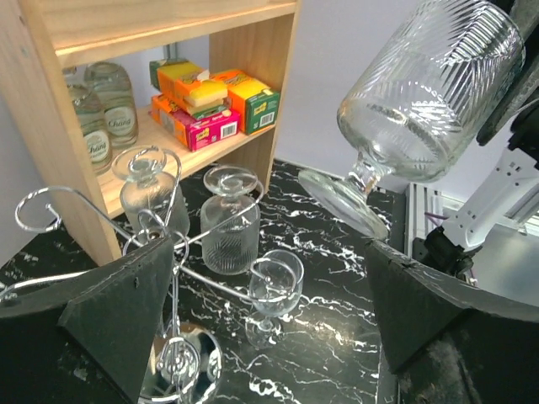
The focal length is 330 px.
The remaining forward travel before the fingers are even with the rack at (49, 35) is twenty-two centimetres.
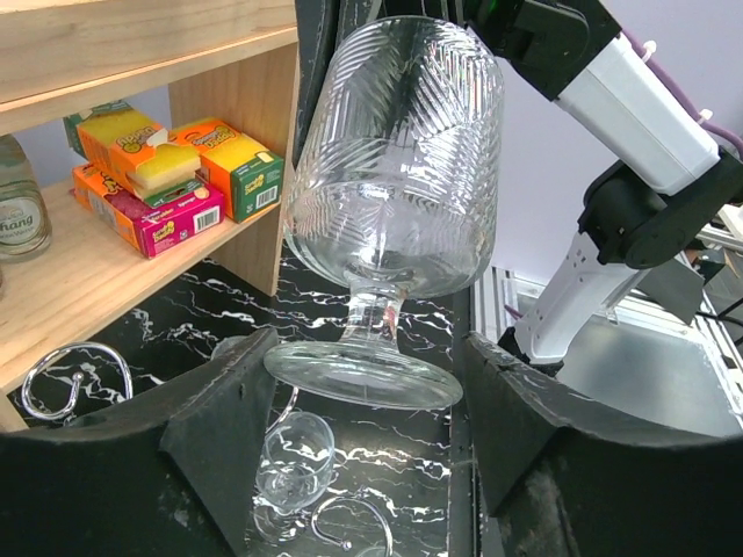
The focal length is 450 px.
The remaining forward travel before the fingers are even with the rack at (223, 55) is thirty-two centimetres.
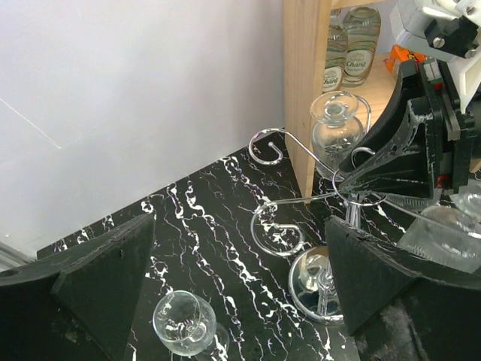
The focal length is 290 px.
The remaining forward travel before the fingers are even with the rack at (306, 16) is thirty-four centimetres.
